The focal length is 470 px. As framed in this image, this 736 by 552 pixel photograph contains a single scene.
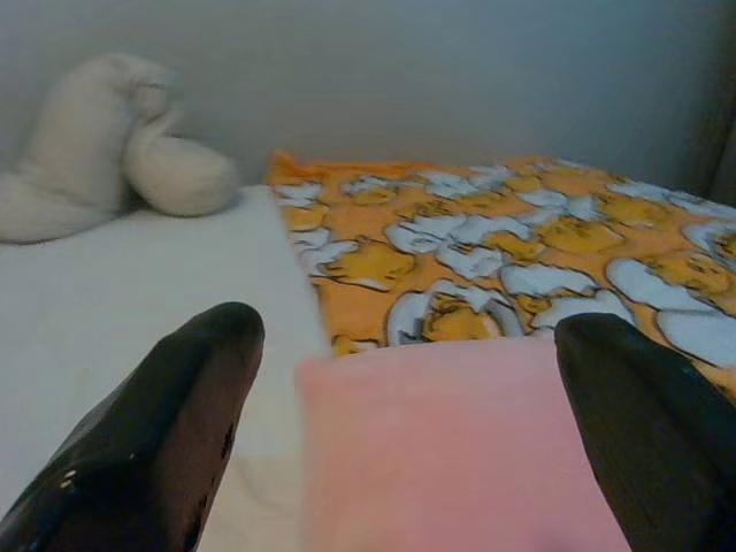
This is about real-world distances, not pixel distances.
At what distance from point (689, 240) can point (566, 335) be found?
791mm

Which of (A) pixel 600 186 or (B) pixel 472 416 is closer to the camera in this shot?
(B) pixel 472 416

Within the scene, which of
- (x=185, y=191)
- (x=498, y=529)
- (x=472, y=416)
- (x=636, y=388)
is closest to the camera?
(x=636, y=388)

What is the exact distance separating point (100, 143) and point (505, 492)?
0.932m

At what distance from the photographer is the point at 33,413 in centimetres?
44.2

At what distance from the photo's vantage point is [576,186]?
1013mm

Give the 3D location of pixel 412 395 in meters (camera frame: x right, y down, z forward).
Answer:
(0.022, 0.067, 0.265)

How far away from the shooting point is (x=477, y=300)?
58.7 centimetres

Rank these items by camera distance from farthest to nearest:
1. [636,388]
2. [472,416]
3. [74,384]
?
[74,384] > [472,416] > [636,388]

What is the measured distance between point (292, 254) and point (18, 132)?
2.242 feet

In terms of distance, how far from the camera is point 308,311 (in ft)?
1.958

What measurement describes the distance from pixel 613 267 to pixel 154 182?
2.660 ft

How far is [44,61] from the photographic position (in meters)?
0.907

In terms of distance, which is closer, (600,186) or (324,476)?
(324,476)

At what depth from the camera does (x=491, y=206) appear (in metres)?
0.917

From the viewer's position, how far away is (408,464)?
222 mm

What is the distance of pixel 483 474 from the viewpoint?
20.7cm

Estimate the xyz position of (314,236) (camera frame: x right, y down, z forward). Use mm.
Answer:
(-99, -70, 797)

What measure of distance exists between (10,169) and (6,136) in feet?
0.464

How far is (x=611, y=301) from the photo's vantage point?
1.895ft

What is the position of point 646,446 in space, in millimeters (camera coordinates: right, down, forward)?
(42, 26, 71)

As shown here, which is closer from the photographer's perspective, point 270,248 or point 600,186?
point 270,248

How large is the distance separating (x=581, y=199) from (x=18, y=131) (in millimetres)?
1152
